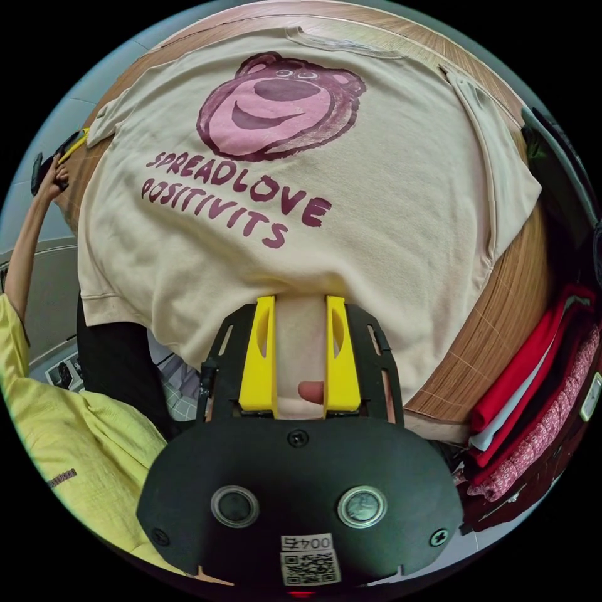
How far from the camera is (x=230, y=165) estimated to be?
12.5 centimetres

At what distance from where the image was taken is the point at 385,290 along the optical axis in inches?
5.72

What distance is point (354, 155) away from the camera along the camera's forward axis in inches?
4.67

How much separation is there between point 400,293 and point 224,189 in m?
0.188

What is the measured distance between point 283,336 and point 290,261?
6.8 cm

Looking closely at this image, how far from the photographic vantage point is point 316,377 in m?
0.167

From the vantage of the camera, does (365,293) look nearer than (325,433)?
No

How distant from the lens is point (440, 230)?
128mm

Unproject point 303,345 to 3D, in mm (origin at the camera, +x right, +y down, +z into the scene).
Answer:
(1, 37, 161)

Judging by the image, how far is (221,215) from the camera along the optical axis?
0.131 metres

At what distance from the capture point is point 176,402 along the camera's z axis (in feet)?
1.022

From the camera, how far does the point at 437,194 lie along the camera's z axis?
12.0cm

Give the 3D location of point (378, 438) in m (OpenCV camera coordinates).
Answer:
(0.025, 0.043, 0.043)

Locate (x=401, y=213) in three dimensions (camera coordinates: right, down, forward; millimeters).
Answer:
(89, -83, 129)

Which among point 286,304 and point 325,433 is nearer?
point 325,433

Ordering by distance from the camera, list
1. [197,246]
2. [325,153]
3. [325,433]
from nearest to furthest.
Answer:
1. [325,433]
2. [325,153]
3. [197,246]

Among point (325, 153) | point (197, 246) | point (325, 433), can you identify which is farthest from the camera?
point (197, 246)

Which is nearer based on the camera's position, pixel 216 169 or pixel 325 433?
pixel 325 433

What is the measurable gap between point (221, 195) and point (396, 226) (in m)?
0.160

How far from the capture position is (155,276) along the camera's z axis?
156mm

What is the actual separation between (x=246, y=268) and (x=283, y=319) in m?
0.056

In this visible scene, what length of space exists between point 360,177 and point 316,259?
86 millimetres

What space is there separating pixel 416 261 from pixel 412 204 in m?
0.054
